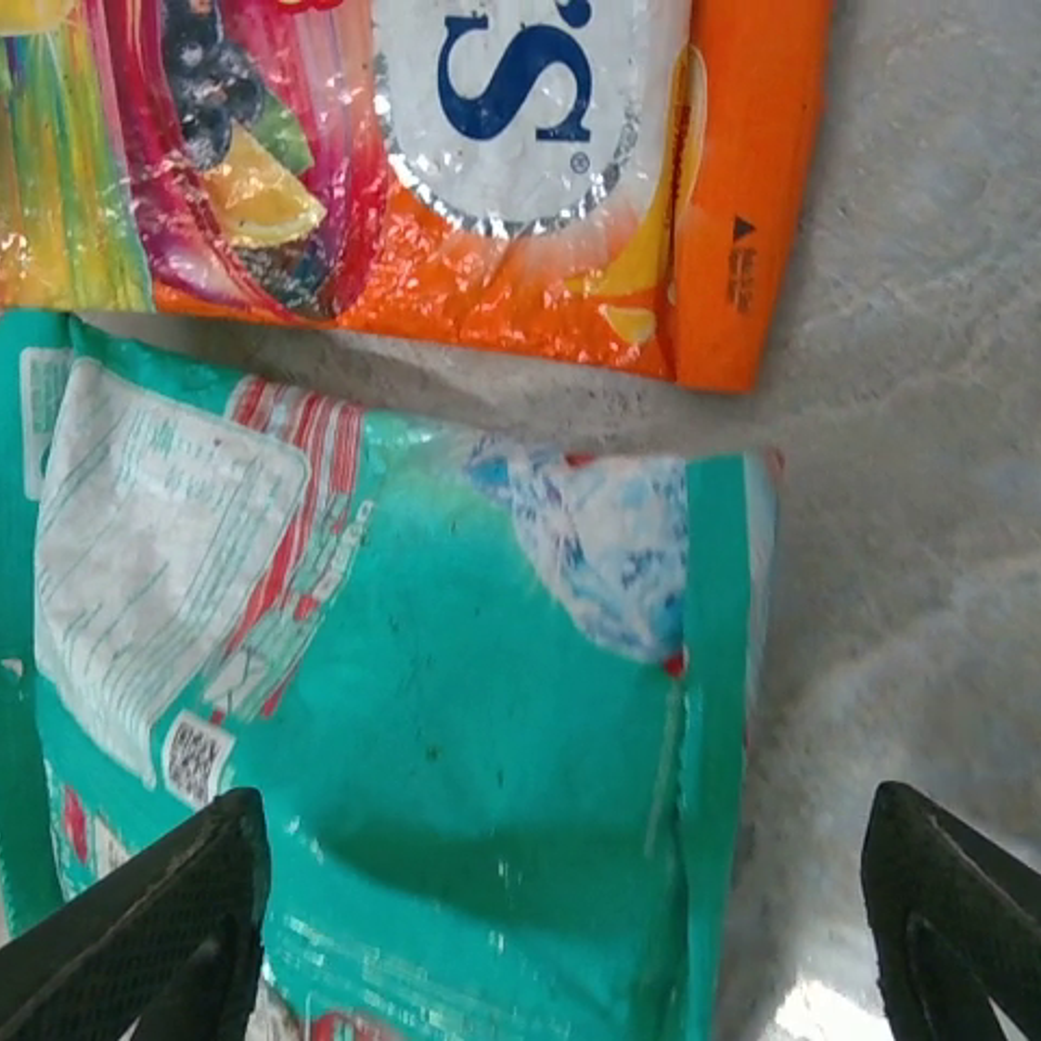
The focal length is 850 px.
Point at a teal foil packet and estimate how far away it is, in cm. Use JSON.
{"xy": [467, 649], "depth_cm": 10.0}
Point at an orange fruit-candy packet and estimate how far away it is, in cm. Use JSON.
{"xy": [545, 178], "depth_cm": 11.1}
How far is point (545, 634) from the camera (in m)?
0.093
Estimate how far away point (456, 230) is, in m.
0.116
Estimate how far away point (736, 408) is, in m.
0.113
